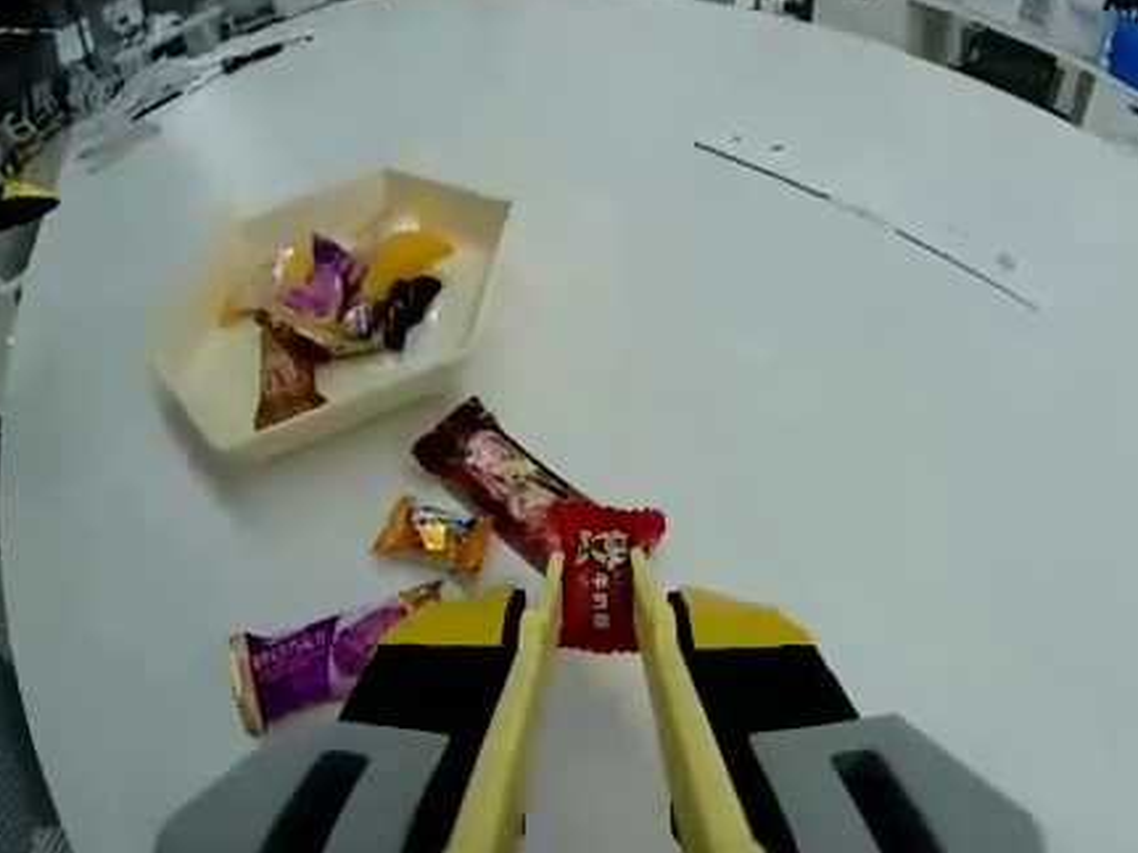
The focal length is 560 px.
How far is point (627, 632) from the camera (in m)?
0.121
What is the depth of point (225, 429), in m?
0.225
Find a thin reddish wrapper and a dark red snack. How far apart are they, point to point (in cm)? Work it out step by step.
Thin reddish wrapper: pixel (595, 534), depth ≈ 13.7 cm
Dark red snack: pixel (466, 447), depth ≈ 21.0 cm
Difference in the image plane ≈ 5.2 cm
Depth difference = 21.0 - 13.7 = 7.3 cm
Distance = sqrt(difference in the image plane^2 + depth difference^2) = sqrt(5.2^2 + 7.3^2) = 9.0 cm
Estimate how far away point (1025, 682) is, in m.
0.135
